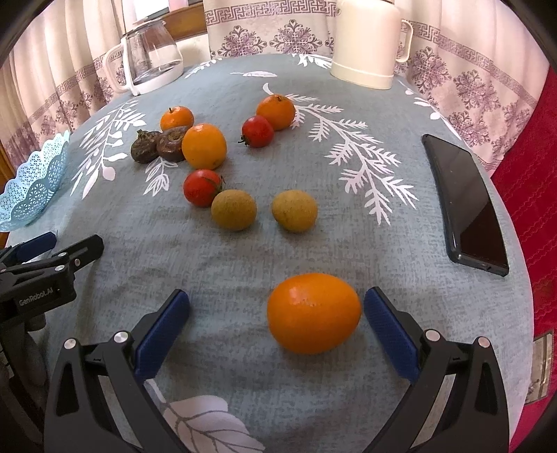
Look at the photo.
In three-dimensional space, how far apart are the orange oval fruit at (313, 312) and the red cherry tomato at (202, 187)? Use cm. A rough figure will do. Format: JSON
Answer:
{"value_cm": 11}
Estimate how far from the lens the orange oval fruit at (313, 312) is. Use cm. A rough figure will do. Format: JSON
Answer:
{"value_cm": 8}
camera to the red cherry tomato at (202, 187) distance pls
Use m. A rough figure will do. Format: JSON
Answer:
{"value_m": 0.14}
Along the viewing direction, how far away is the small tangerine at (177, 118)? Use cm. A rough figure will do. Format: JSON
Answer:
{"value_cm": 19}
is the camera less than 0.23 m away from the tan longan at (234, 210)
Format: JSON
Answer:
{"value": true}
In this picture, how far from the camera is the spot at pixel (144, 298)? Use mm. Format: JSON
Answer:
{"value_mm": 107}
